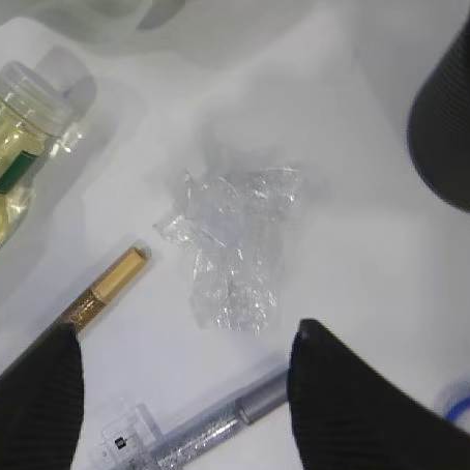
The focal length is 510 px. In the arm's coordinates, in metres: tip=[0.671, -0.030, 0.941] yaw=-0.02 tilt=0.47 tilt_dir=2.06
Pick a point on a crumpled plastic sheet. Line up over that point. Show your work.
Crumpled plastic sheet: at (235, 254)
Where the gripper would land: (245, 271)
Error right in the image ≈ -0.006 m
Error up in the image ≈ 0.009 m
Image right, in the arm's axes = (cos(yaw), sin(yaw)) = (cos(-0.02), sin(-0.02)) = (1.000, -0.020)
Image up, in the arm's axes = (-sin(yaw), cos(yaw)) = (0.020, 1.000)
Move = error right · image right + error up · image up = -0.006 · (1.000, -0.020) + 0.009 · (0.020, 1.000) = (-0.006, 0.009) m
Goal = tip + move = (0.671, -0.030) + (-0.006, 0.009) = (0.665, -0.021) m
Distance to move = √((-0.006)² + 0.009²) = 0.011 m
Lined up before the move (within 0.02 m)? 0.011 < 0.02, so yes
